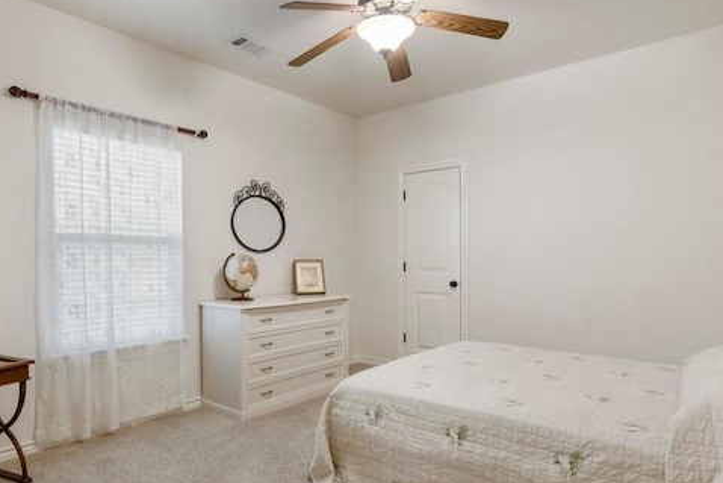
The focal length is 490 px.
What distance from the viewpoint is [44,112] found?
275 centimetres

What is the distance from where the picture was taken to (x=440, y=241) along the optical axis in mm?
4645

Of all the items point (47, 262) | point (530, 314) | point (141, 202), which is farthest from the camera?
point (530, 314)

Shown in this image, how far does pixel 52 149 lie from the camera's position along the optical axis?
278 cm

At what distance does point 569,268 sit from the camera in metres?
3.97

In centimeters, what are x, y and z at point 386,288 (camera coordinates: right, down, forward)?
(24, 48, 502)

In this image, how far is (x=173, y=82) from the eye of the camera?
353 centimetres

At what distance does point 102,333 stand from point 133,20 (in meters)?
1.99

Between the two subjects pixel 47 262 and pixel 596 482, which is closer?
pixel 596 482

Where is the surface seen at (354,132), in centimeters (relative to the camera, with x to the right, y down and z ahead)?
(-9, -117, 531)

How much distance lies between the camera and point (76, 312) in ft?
9.38

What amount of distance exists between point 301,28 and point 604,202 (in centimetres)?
255

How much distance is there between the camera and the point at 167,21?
3052 millimetres

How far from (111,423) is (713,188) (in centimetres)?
423

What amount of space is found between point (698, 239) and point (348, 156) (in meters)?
3.11

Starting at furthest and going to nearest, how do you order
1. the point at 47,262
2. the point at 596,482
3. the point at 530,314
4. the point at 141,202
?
the point at 530,314, the point at 141,202, the point at 47,262, the point at 596,482

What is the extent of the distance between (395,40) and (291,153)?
2.25 meters

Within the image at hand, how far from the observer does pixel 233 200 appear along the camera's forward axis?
395cm

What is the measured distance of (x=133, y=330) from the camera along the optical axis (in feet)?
10.4

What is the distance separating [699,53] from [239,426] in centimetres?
396

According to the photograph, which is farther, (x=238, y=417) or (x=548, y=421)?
(x=238, y=417)

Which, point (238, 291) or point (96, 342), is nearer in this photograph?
point (96, 342)

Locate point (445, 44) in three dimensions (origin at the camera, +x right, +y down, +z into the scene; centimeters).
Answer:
(58, -138, 351)
